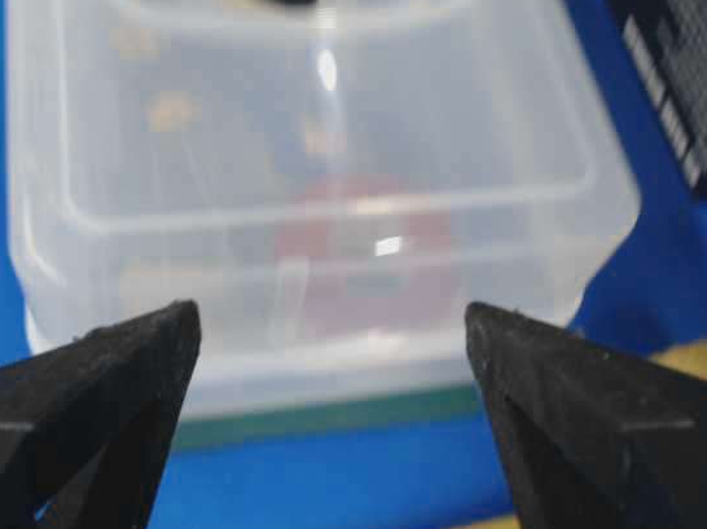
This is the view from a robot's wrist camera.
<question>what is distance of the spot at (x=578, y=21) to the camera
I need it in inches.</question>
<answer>It's about 18.6 inches away.</answer>
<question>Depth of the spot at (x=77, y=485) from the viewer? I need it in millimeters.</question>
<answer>It's 123 millimeters away.</answer>
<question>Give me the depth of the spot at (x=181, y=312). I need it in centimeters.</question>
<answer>That's 15.2 centimeters.</answer>
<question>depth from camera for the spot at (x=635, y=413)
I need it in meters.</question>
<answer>Around 0.094 meters.</answer>
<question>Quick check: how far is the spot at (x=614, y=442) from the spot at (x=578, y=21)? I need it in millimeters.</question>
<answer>It's about 418 millimeters.</answer>
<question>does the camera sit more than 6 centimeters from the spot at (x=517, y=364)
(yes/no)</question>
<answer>yes</answer>
